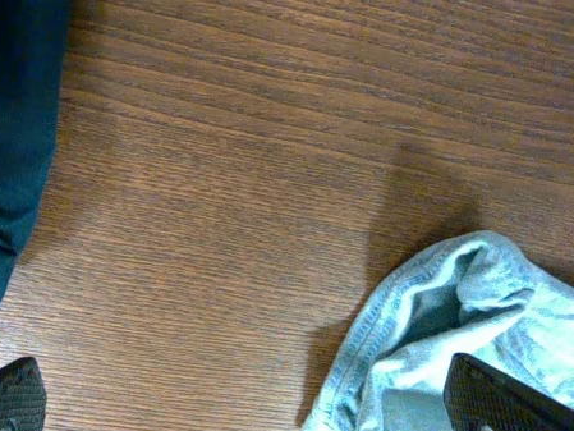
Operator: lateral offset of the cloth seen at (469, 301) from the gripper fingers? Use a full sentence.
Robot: The off-center distance of the cloth seen at (469, 301) from the gripper centerline is 8.0 cm to the right.
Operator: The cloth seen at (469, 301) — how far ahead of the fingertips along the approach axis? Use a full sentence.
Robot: To be level with the cloth seen at (469, 301), the gripper must still advance 5.1 cm.
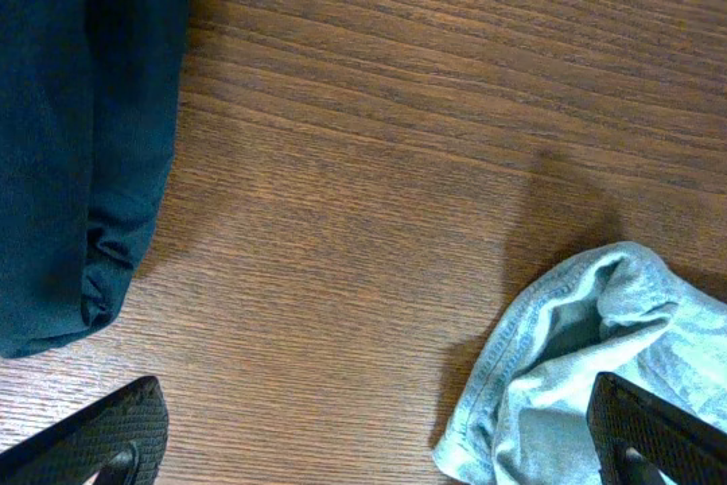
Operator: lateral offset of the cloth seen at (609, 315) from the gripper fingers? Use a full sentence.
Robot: The off-center distance of the cloth seen at (609, 315) from the gripper centerline is 7.7 cm to the right.
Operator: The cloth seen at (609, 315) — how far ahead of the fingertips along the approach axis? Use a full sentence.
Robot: To be level with the cloth seen at (609, 315), the gripper must still advance 5.0 cm.
